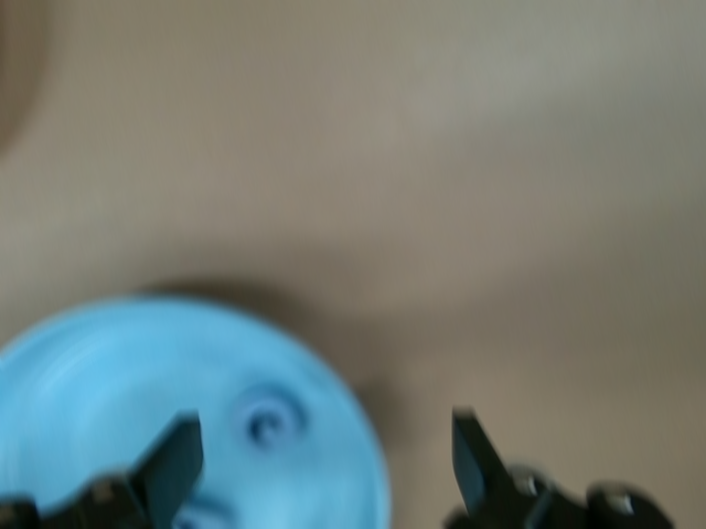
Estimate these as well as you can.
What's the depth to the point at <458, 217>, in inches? about 7.8 inches
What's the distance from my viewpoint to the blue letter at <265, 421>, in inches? about 8.1 inches
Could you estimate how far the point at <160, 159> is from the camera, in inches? about 7.6 inches
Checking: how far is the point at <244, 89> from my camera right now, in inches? about 7.4 inches
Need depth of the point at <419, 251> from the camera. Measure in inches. about 7.9 inches
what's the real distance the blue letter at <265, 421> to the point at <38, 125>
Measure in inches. about 6.7 inches
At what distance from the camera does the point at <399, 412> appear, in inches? about 8.5 inches
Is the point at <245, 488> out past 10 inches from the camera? no
